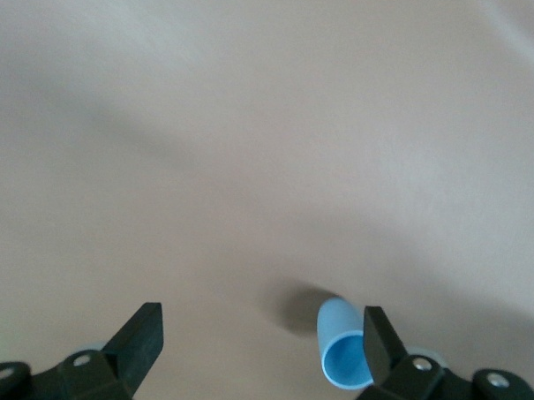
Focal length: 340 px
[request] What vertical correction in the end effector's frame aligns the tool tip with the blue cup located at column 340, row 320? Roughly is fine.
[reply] down by 5 in
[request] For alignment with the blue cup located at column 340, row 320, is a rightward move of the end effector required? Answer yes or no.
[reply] yes
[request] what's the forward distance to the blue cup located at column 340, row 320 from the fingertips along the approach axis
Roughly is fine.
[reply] approximately 10 in
